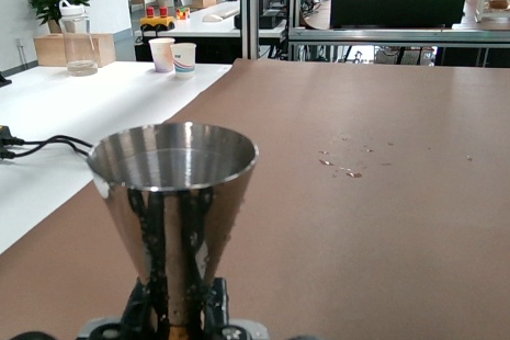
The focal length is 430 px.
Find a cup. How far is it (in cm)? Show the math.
Position in the image: (161, 52)
Edge pixels: (162, 37), (162, 71)
Apparent span = 71 − 37 = 34 px
True span ≈ 9.6 cm
Distance from the camera = focal length × true span / apparent span = 430 × 9.6 / 34 = 121.4 cm
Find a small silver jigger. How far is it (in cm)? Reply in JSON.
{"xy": [200, 162], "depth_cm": 13.9}
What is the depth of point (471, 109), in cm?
80.4
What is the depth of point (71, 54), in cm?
126.3
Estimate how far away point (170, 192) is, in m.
0.101
